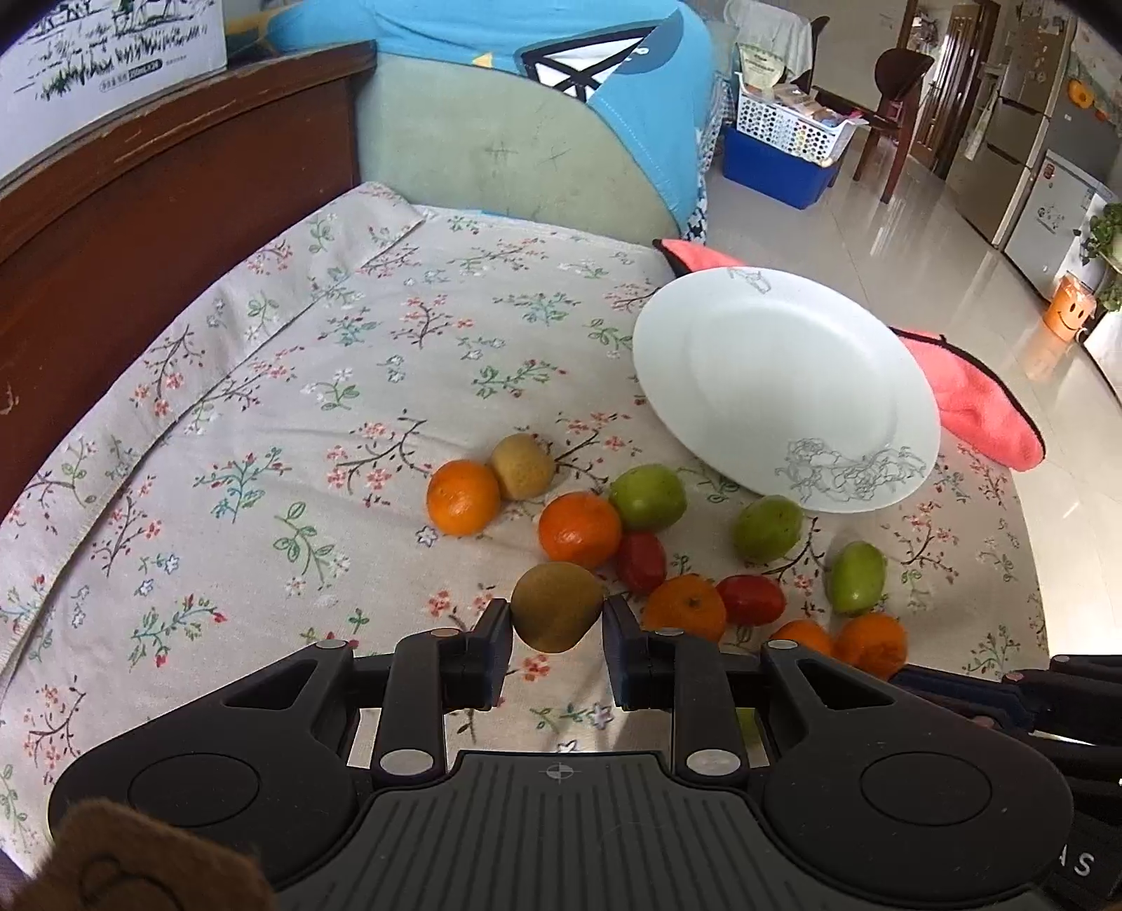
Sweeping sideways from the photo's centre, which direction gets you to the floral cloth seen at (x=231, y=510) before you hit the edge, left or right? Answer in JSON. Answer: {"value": "left"}
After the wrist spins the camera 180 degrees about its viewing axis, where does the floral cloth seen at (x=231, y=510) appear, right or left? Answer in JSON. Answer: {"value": "right"}
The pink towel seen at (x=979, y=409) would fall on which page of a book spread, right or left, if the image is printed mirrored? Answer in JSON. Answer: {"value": "left"}
